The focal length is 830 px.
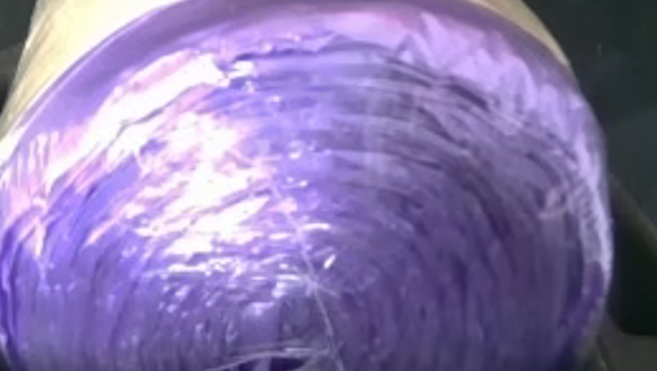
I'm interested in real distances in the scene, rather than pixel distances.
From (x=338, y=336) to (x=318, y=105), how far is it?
2.1 centimetres

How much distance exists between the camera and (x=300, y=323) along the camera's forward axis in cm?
7.2

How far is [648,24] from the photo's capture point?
19.3cm

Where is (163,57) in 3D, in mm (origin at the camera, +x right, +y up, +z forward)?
(-13, 10, 63)

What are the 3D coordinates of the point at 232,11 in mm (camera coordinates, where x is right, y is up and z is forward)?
(-8, 14, 64)

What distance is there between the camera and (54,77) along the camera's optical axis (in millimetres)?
66

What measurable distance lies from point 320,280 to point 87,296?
2.0cm

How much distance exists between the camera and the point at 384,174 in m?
0.068

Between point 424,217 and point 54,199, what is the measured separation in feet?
0.100

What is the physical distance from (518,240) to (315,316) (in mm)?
18

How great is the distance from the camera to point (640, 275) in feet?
0.306

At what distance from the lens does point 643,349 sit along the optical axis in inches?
3.26

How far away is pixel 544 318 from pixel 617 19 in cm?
13.1

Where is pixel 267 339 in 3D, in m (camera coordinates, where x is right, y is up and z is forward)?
(-0.005, -0.013, 0.072)

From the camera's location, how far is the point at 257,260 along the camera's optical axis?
6.8cm

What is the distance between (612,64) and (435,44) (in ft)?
0.471

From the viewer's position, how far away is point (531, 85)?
6.9 centimetres

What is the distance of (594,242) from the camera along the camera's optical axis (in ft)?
0.251
